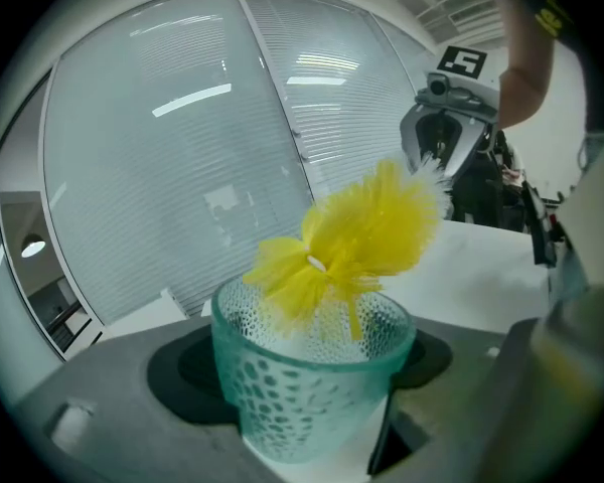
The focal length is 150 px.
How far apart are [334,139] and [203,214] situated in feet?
1.915

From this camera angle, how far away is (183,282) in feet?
1.527

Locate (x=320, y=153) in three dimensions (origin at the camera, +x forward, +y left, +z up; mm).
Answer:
(548, -72, 351)

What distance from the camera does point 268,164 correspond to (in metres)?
0.492

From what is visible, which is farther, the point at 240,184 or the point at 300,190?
the point at 300,190

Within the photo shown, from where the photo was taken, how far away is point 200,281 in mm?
491

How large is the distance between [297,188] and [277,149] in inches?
6.36

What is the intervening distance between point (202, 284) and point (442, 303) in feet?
2.203

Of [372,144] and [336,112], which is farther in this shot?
[372,144]

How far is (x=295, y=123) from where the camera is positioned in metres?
0.474

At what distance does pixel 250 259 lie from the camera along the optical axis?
1.792ft

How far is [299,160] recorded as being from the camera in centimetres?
52.8

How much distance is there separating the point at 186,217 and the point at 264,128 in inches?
15.98

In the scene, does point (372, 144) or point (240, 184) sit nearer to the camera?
point (240, 184)

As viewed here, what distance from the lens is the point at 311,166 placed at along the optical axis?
1.766 ft

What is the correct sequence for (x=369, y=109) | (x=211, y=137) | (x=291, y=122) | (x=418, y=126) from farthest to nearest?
(x=369, y=109)
(x=291, y=122)
(x=211, y=137)
(x=418, y=126)

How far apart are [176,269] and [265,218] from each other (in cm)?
36.9

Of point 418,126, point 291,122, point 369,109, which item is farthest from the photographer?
point 369,109

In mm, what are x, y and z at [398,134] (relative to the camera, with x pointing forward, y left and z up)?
(682, -562, 634)

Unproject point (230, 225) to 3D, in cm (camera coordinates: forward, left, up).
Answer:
(49.3, 24.7, 5.3)

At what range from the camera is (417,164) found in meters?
0.114

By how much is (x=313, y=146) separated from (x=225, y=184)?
0.356 meters

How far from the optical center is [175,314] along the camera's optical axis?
0.378 m
